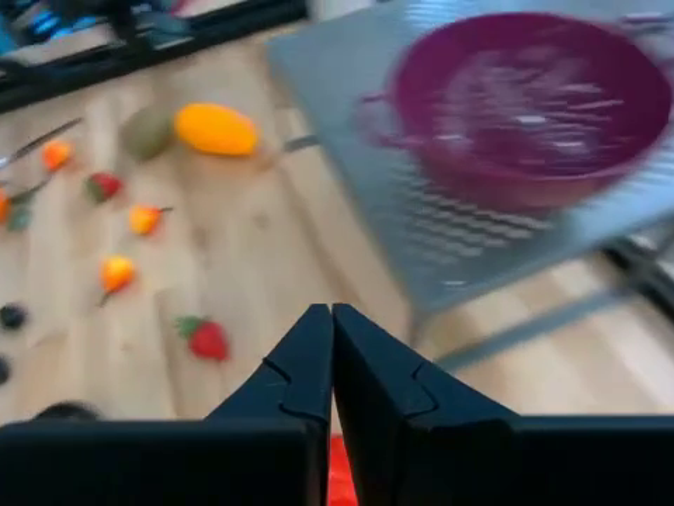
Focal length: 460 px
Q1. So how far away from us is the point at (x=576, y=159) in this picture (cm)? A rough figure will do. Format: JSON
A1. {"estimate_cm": 28}

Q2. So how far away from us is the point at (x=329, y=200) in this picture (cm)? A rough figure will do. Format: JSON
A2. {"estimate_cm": 49}

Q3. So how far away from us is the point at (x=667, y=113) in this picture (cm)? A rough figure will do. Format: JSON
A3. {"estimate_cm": 26}

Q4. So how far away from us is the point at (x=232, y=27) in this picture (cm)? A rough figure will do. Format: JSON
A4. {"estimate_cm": 69}

